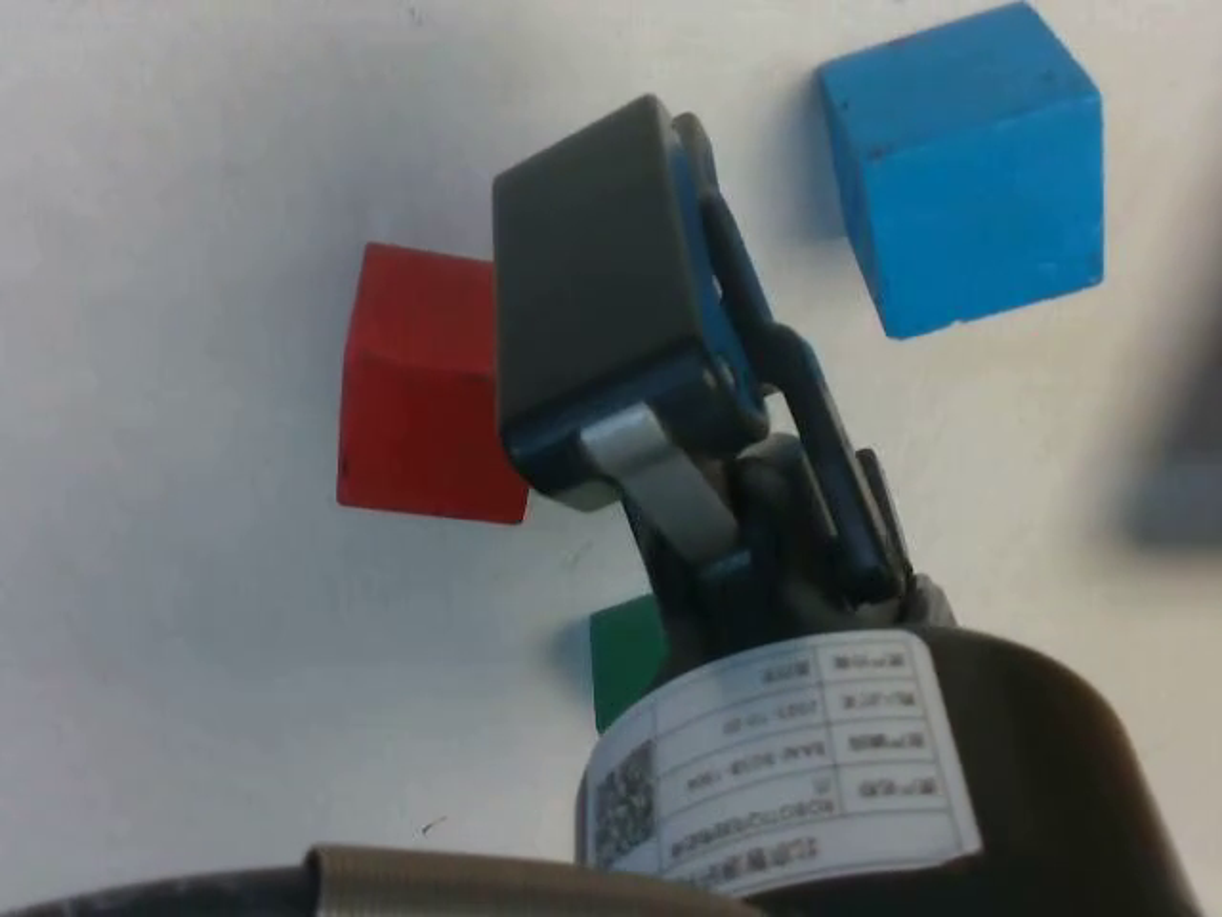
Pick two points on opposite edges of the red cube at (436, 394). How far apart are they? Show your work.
Actual span ≈ 6.9 cm
Edge pixels: (429, 515), (445, 254)
Apparent span = √((445 - 429)² + (515 - 254)²) = 261 px
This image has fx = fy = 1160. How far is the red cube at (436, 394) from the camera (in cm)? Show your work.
Depth = focal length · actual span / apparent span = 1160 · 6.9 / 261 = 30.7 cm
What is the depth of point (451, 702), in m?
0.439
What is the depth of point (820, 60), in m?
0.280
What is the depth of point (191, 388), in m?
0.335
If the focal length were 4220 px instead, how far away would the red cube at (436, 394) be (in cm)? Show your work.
Depth = focal length · actual span / apparent span = 4220 · 6.9 / 261 = 111.6 cm
